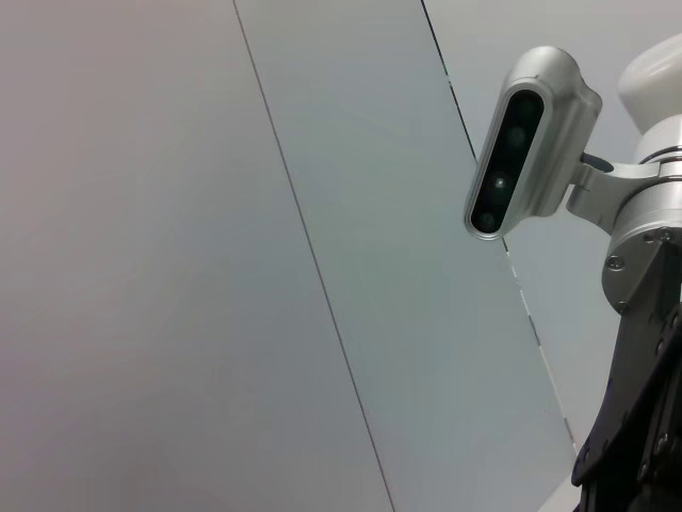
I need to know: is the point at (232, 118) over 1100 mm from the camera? Nope
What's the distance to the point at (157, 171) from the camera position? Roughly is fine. 572 mm
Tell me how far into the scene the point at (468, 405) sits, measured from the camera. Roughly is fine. 804 mm
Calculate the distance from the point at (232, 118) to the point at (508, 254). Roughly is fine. 499 mm
